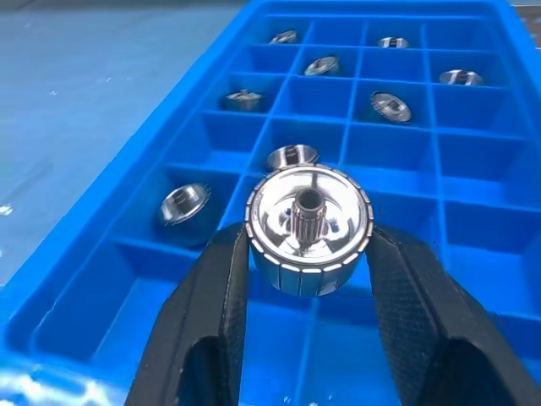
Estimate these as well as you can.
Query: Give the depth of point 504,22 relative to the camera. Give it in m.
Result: 0.25 m
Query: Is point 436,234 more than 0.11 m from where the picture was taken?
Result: Yep
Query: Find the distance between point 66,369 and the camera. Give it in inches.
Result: 4 in
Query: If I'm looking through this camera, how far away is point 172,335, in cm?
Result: 6 cm
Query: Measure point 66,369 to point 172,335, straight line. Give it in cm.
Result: 7 cm
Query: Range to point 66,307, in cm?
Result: 13 cm
